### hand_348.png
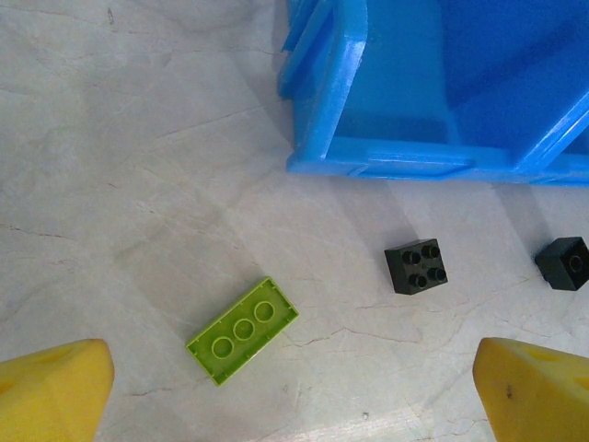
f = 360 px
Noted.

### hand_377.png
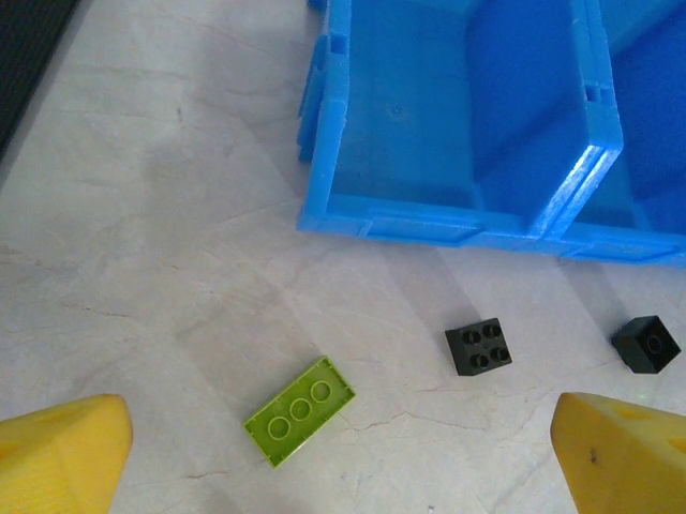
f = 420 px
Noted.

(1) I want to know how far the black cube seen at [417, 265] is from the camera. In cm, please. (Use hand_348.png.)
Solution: Depth: 24.6 centimetres.
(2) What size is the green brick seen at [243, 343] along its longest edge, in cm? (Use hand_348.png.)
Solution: around 6.3 centimetres
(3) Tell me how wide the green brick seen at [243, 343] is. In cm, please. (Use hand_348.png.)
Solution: Around 3.2 centimetres, I'd say.
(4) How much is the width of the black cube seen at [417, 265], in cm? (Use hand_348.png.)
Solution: Somewhere near 3.7 centimetres.
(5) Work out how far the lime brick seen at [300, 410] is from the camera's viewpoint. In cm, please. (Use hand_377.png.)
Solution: Roughly 25.1 centimetres from the viewpoint.
